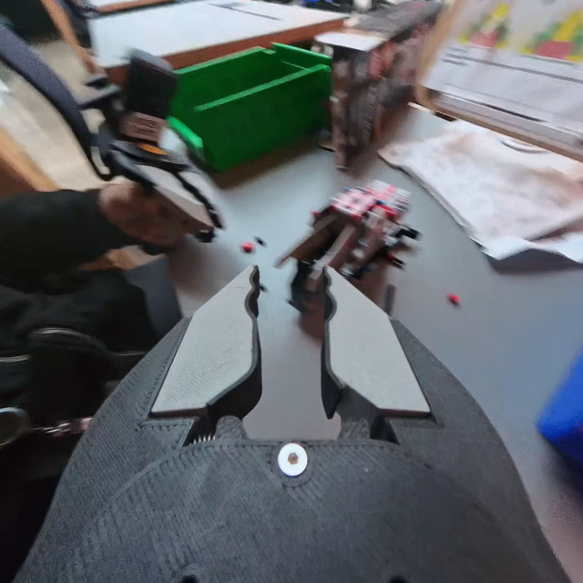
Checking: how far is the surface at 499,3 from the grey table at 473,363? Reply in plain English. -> ~18.3 in
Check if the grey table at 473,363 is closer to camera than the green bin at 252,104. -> yes
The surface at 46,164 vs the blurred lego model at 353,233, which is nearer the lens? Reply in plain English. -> That would be the blurred lego model at 353,233.
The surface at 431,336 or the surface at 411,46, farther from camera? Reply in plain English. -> the surface at 411,46
